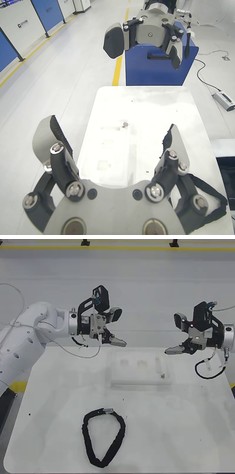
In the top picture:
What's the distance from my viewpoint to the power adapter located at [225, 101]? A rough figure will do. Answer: About 1.2 m
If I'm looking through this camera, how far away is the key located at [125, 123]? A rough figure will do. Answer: About 0.5 m
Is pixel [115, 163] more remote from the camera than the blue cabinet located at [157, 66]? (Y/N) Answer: N
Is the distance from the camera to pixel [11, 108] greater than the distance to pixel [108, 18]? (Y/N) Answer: N
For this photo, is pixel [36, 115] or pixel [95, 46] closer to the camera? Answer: Pixel [36, 115]
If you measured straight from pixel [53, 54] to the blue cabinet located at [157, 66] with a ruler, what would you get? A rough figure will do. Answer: About 2.9 m
